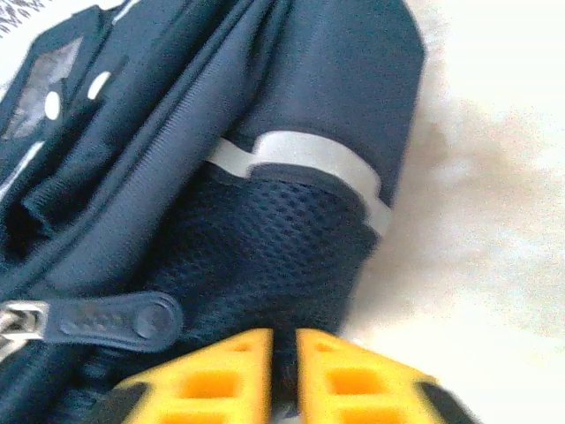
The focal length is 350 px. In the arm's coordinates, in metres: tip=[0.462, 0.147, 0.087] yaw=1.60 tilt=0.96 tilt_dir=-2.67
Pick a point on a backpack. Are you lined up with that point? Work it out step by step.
Backpack: at (203, 150)
Going straight down, the gripper lands at: (285, 347)
Error right in the picture ≈ -0.013 m
Error up in the picture ≈ 0.053 m
Picture right, in the arm's axes = (cos(yaw), sin(yaw)) = (cos(1.60), sin(1.60)) = (-0.029, 1.000)
Picture up, in the arm's axes = (-sin(yaw), cos(yaw)) = (-1.000, -0.029)
Move = error right × picture right + error up × picture up = -0.013 × (-0.029, 1.000) + 0.053 × (-1.000, -0.029) = (-0.053, -0.015) m
Target = tip + move = (0.462, 0.147) + (-0.053, -0.015) = (0.409, 0.132) m
Length of the move = √((-0.053)² + (-0.015)²) = 0.055 m
Lined up (within 0.02 m)? 0.055 ≥ 0.02, so no
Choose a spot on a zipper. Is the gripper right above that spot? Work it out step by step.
Zipper: at (142, 321)
Going straight down, the gripper lands at: (285, 347)
Error right in the picture ≈ -0.019 m
Error up in the picture ≈ 0.005 m
Picture right, in the arm's axes = (cos(yaw), sin(yaw)) = (cos(1.60), sin(1.60)) = (-0.029, 1.000)
Picture up, in the arm's axes = (-sin(yaw), cos(yaw)) = (-1.000, -0.029)
Move = error right × picture right + error up × picture up = -0.019 × (-0.029, 1.000) + 0.005 × (-1.000, -0.029) = (-0.004, -0.019) m
Target = tip + move = (0.462, 0.147) + (-0.004, -0.019) = (0.458, 0.128) m
Length of the move = √((-0.004)² + (-0.019)²) = 0.019 m
Lined up (within 0.02 m)? 0.019 < 0.02, so yes
